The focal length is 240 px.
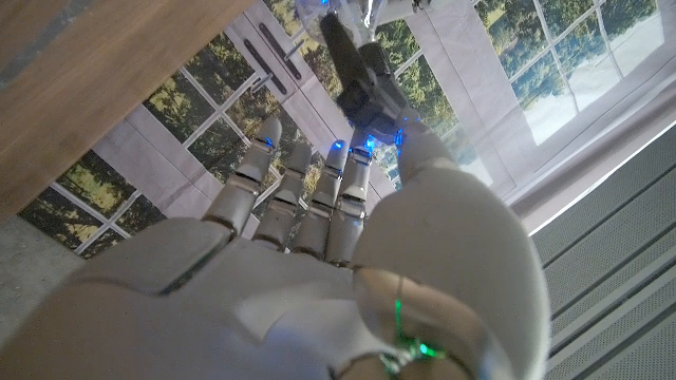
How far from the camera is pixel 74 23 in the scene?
26.5cm

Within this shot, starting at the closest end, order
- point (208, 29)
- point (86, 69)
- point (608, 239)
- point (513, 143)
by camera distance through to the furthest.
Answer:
point (86, 69), point (208, 29), point (513, 143), point (608, 239)

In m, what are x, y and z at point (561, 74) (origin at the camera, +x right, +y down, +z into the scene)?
(0.568, -0.297, 0.613)

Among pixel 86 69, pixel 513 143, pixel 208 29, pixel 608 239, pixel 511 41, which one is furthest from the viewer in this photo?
pixel 608 239

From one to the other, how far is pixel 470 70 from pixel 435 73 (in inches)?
3.55

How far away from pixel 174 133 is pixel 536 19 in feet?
2.90

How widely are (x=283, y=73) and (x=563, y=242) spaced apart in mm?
1619

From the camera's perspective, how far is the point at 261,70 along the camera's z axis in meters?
0.52

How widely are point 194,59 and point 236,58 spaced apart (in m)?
0.08

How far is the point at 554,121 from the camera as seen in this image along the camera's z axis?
2.119 feet

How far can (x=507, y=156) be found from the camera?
2.156 feet

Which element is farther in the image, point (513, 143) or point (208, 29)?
point (513, 143)

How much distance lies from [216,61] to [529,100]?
77.2 cm

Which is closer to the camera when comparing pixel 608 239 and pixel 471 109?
pixel 471 109

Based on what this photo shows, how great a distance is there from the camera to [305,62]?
1.734 feet

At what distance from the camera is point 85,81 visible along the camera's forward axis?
343 mm

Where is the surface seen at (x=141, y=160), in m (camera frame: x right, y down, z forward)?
(-0.459, -0.079, 0.539)

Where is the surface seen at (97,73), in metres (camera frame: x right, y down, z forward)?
(-0.360, -0.170, 0.349)

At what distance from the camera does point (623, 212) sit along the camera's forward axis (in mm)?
1218

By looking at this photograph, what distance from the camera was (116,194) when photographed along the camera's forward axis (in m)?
0.55

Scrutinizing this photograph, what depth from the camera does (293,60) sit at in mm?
524

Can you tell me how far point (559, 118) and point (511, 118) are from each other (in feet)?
0.47

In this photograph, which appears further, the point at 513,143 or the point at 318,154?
the point at 513,143
